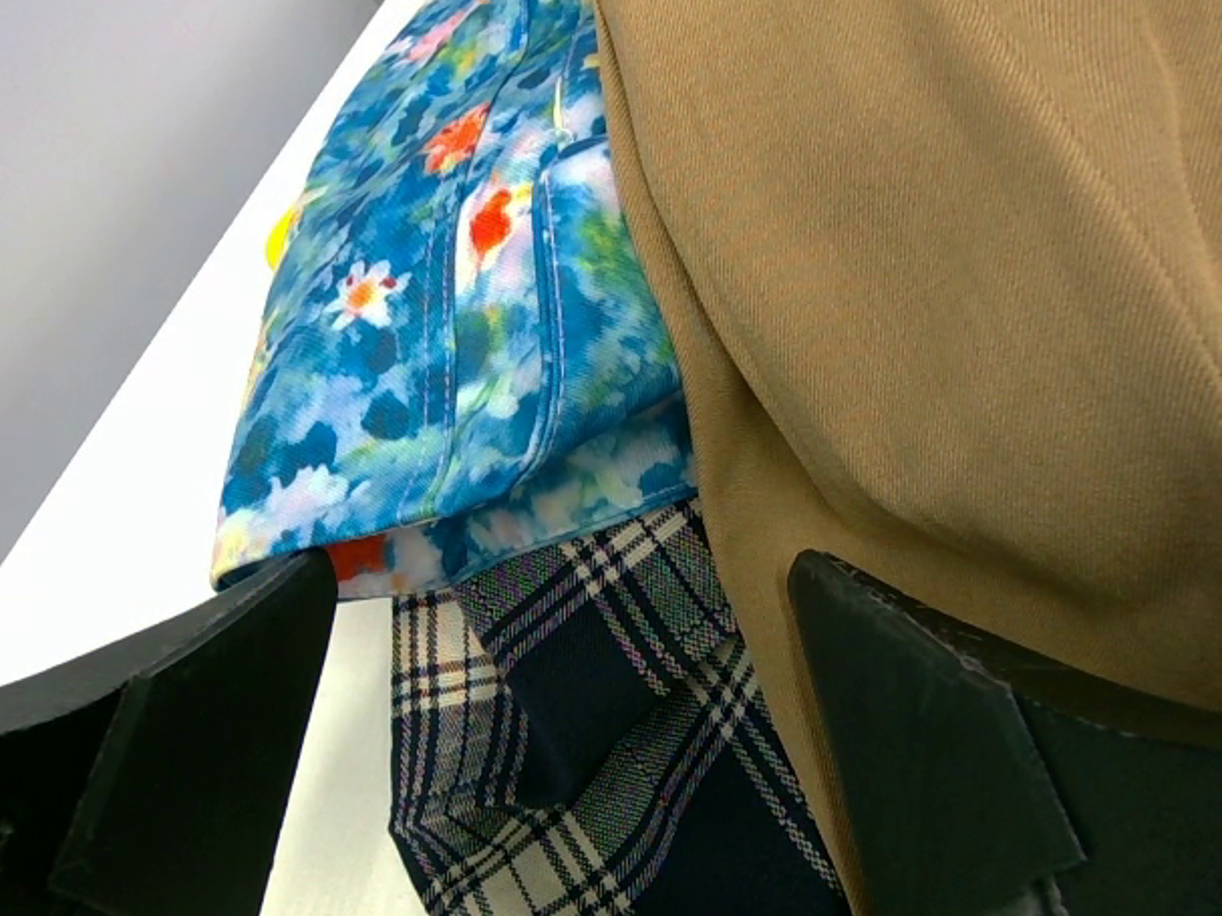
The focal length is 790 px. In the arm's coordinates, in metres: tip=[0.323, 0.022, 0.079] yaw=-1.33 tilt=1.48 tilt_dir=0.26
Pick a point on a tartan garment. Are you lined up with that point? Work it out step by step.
Tartan garment: pixel (578, 796)
Spot straight below the gripper: (570, 580)
Error right in the image ≈ -0.007 m
Error up in the image ≈ -0.030 m
Image right, in the arm's axes = (cos(yaw), sin(yaw)) = (cos(-1.33), sin(-1.33)) = (0.238, -0.971)
Image up, in the arm's axes = (-sin(yaw), cos(yaw)) = (0.971, 0.238)
Move = error right · image right + error up · image up = -0.007 · (0.238, -0.971) + (-0.030) · (0.971, 0.238) = (-0.031, 0.000) m
New position = tip + move = (0.323, 0.022) + (-0.031, 0.000) = (0.292, 0.022) m
Length of the move = √((-0.031)² + 0.000²) = 0.031 m
Lined up (within 0.02 m)? 0.031 ≥ 0.02, so no
